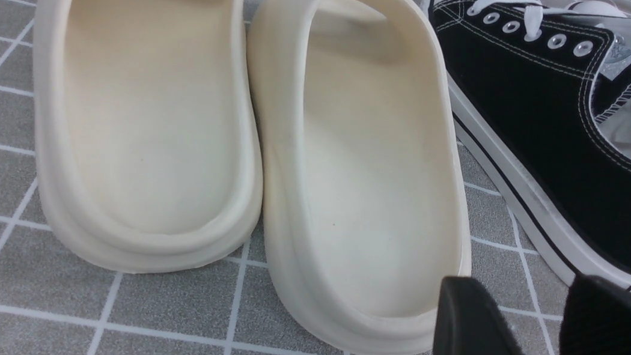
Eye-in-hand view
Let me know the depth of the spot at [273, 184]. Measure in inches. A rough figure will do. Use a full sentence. From the viewpoint of this photo, the spot at [273, 184] is 10 inches away.
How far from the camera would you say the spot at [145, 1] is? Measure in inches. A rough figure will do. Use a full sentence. The spot at [145, 1] sits 12 inches from the camera.
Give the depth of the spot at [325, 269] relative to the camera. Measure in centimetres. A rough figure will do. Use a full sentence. The estimated depth of the spot at [325, 269] from the camera is 20 centimetres.
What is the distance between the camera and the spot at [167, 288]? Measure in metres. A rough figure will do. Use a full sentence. Seen from the camera, the spot at [167, 288] lies at a depth of 0.22 metres.
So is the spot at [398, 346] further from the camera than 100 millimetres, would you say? yes
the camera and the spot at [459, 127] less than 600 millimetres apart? yes
